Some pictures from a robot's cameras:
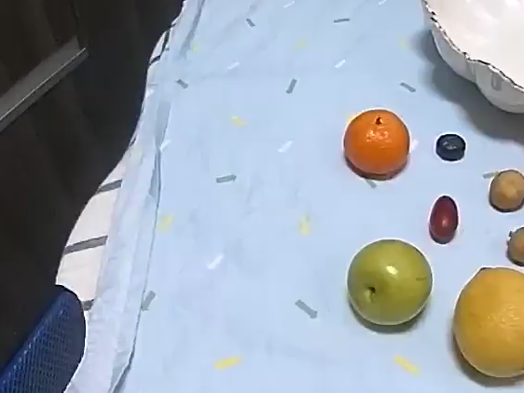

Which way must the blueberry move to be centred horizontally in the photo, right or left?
left
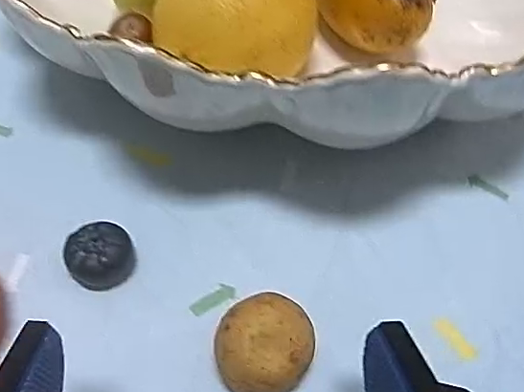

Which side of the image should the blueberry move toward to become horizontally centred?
right
